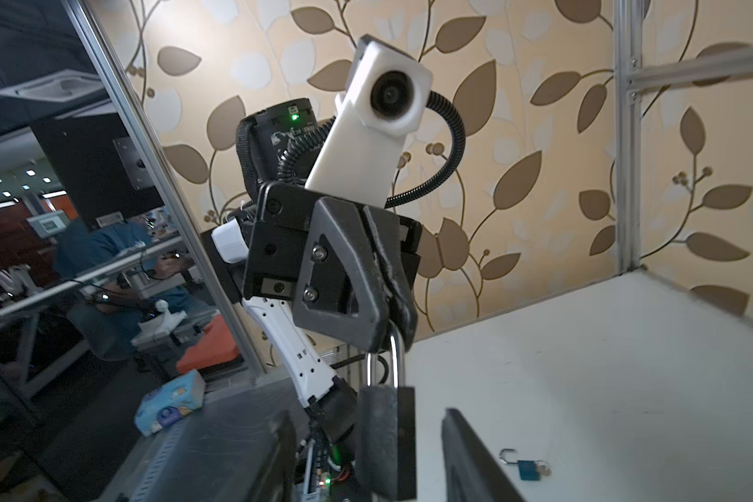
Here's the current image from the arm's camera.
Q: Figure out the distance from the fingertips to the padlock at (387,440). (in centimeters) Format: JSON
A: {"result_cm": 0.8}
